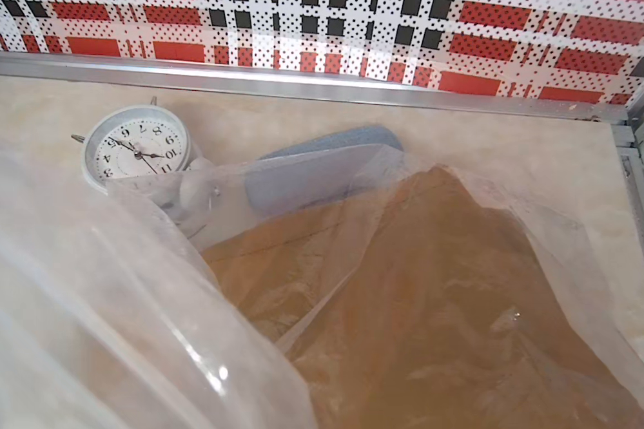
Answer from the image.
Say the depth of the white alarm clock at <138, 147>. Measure in centimetres. Return JSON.
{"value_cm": 42.8}
Is the white alarm clock at <138, 147> more than 5.2 centimeters in width? Return JSON.
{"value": true}
